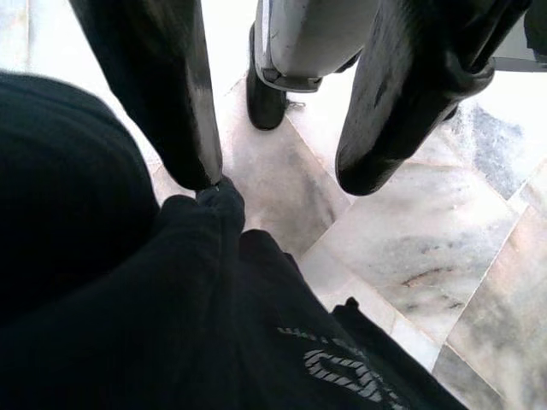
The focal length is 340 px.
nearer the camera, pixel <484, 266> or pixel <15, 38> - pixel <15, 38>
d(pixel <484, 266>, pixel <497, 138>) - 0.26 metres
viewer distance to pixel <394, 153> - 0.07 metres
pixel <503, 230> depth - 0.71 metres
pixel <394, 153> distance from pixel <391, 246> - 0.65 metres
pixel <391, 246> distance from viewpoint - 0.69 metres
